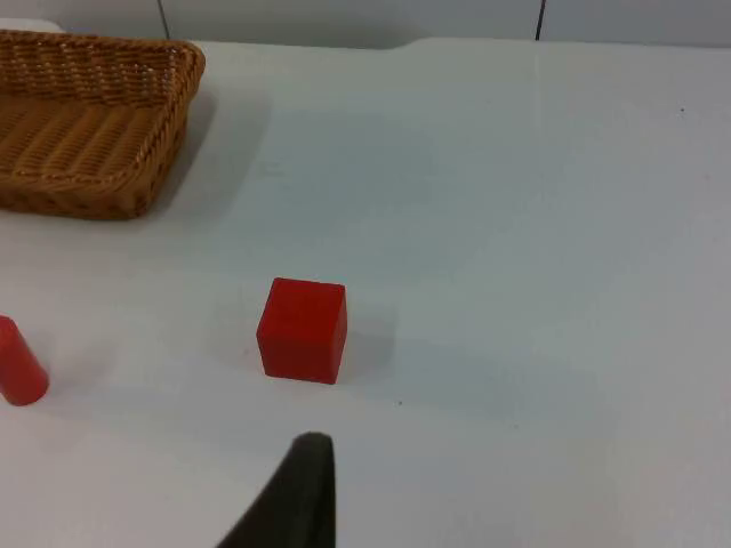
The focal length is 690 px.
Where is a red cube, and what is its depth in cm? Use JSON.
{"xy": [303, 325], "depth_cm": 42.7}
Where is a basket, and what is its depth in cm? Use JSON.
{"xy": [95, 107], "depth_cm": 65.9}
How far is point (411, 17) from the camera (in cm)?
75.0
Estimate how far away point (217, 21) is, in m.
0.770
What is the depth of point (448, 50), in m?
0.728
